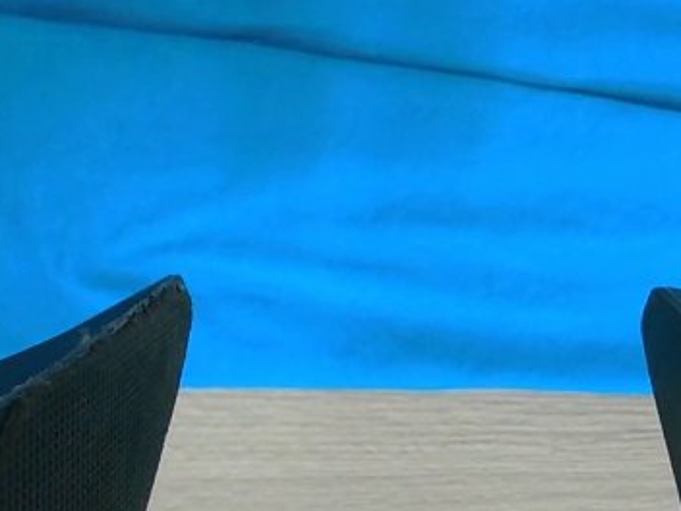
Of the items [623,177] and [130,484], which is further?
[623,177]

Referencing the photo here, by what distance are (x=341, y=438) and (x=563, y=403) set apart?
0.09m

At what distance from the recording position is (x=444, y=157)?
23.6 cm

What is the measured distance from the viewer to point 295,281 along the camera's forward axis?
0.808ft

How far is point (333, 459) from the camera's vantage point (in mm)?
285

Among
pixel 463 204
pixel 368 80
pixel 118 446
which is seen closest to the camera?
pixel 118 446

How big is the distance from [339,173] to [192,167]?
1.68 inches

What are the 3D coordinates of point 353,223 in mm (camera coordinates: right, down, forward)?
(4, -10, 240)

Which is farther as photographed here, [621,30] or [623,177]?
[623,177]

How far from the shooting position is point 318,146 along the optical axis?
0.23 metres

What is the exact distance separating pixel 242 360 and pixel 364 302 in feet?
0.14

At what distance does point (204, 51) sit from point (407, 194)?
7.5 cm

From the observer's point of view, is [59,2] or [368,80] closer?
[59,2]

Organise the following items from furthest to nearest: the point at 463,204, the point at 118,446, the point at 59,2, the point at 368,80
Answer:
the point at 463,204 > the point at 368,80 > the point at 59,2 > the point at 118,446

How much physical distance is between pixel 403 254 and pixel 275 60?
0.247 ft

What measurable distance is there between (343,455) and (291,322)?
6.3 centimetres

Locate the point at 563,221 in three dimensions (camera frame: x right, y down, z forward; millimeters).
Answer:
(76, -12, 253)

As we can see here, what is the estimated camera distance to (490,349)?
27.2 centimetres

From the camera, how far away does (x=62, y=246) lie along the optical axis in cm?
22.7

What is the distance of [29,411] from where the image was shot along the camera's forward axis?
0.311 ft

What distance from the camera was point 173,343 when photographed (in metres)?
0.15

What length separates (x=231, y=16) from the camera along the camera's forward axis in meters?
0.21

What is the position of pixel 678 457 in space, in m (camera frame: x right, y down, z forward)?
(0.057, 0.035, 0.125)
